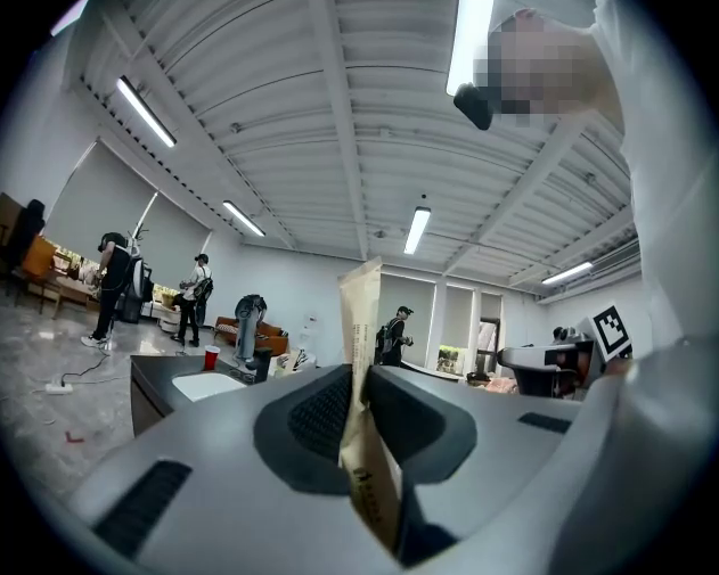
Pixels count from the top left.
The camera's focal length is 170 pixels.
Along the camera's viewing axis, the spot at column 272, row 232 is 12.6 feet out.
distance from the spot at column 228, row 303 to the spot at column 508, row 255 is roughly 22.1 feet
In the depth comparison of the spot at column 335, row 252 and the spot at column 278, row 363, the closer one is the spot at column 278, row 363.
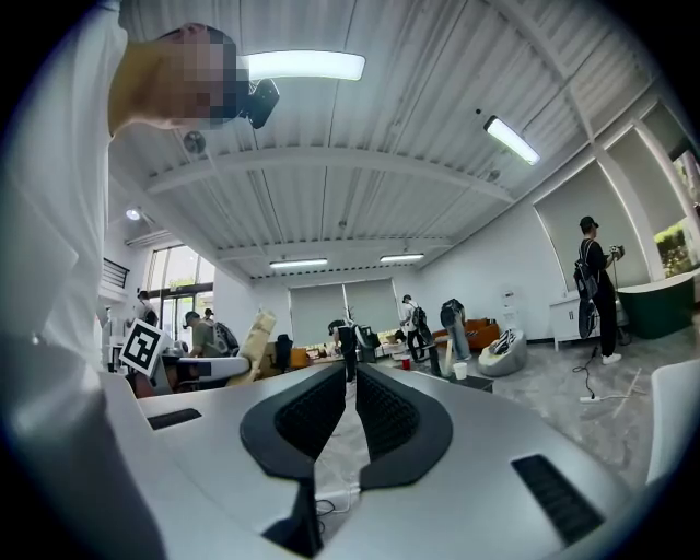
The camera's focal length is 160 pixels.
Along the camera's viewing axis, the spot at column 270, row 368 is 11.8 feet out.
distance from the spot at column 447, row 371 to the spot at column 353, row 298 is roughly 14.0 feet
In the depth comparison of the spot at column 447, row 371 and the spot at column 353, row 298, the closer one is the spot at column 447, row 371.
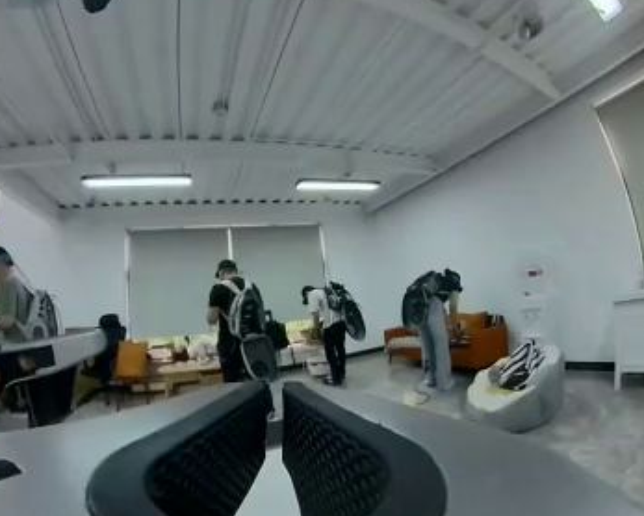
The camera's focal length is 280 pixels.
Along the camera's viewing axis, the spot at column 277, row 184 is 13.1 feet out.
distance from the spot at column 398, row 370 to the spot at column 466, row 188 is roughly 8.8 feet
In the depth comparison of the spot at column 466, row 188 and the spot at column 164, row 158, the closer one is the spot at column 164, row 158.
